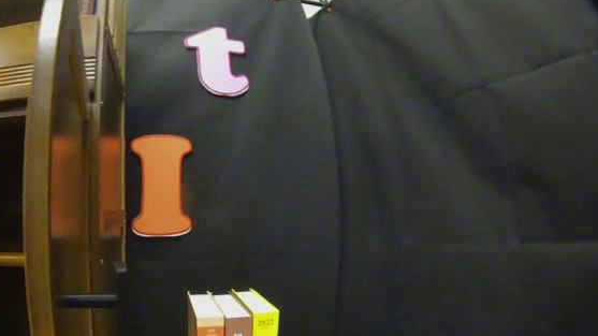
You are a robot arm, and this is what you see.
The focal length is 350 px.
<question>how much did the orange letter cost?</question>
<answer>i can't tell its price from a photo.</answer>
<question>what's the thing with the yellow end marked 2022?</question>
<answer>it looks like a book with a yellow spine, standing next to a couple of others.</answer>
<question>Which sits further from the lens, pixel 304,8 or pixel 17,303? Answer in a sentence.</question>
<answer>For pixel 17,303 versus pixel 304,8, the deeper object is pixel 304,8.</answer>
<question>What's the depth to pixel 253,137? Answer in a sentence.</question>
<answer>Pixel 253,137 appears at a camera distance of 109 cm.</answer>
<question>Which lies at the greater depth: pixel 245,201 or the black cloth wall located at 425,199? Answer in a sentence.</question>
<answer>Between pixel 245,201 and the black cloth wall located at 425,199, the more distant from the lens is pixel 245,201.</answer>
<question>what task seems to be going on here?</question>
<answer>it's not clear, but it may involve putting letters up on the black cloth or handling them.</answer>
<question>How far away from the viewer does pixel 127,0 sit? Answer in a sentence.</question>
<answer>By my estimate, pixel 127,0 is 102 cm from the camera.</answer>
